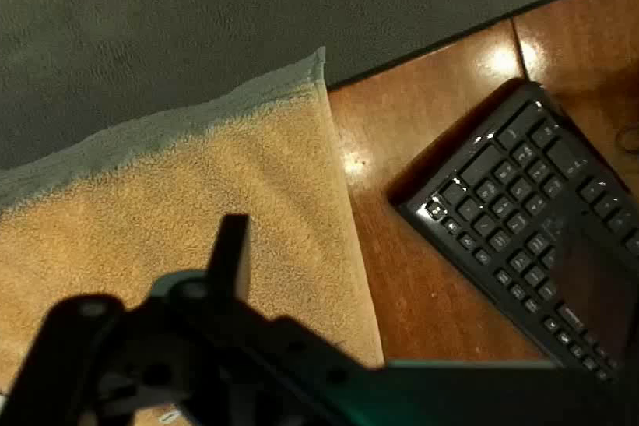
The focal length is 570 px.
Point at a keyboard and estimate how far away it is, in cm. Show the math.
Location: (525, 178)
Opposite edges: (493, 303), (619, 178)
Apparent size = √((619 - 493)² + (303 - 178)²) = 177 px
Real size ≈ 13.6 cm
Depth = focal length · real size / apparent size = 570 · 13.6 / 177 = 43.8 cm
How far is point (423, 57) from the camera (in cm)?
40.7
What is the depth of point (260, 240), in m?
0.43
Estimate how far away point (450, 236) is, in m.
0.43
